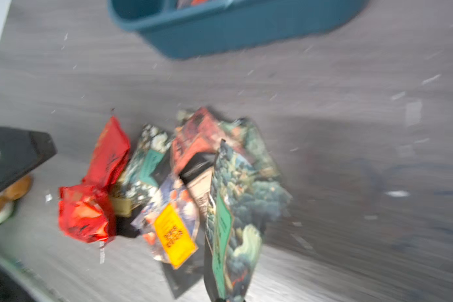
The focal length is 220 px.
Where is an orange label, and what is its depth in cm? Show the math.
Pixel: (172, 233)
Endpoints: (160, 213), (186, 259)
Size in the image = √((186 - 160)² + (259 - 213)²) = 53 px
True size ≈ 4.7 cm
Depth = focal length · true size / size in the image = 220 · 4.7 / 53 = 19.5 cm
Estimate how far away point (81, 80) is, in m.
0.324
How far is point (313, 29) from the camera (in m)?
0.181
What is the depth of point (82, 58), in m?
0.332
